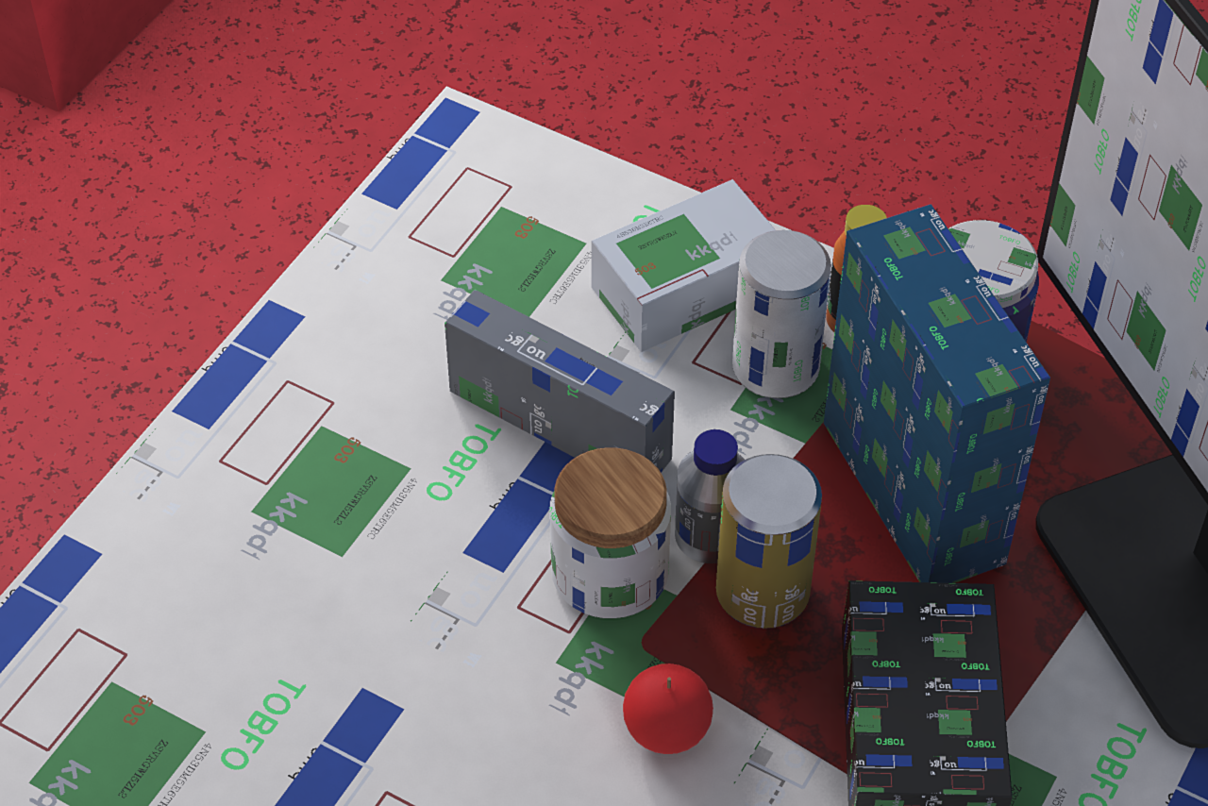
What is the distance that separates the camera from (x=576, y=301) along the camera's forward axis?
73.22 inches

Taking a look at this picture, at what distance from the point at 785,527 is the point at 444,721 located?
26.8 cm

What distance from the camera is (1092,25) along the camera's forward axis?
158.4 cm

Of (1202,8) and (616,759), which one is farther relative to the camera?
(1202,8)

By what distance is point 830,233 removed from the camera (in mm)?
2924

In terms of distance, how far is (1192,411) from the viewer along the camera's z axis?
1615 mm

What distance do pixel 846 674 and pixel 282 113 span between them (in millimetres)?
1628

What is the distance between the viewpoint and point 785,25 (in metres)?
3.152

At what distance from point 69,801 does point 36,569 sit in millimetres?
192

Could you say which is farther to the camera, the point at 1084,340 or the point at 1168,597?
the point at 1084,340

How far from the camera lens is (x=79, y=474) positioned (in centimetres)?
269.7

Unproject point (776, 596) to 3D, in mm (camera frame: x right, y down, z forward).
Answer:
(117, 132, 1637)

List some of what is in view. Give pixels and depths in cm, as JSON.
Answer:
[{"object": "can", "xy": [780, 313], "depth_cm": 172.0}]

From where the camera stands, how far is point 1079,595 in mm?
1683

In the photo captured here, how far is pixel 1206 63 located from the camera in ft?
4.796

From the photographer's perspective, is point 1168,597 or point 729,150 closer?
point 1168,597

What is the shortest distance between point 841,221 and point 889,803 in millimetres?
1487

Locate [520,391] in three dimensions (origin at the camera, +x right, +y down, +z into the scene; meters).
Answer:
(-0.061, -0.009, 1.745)
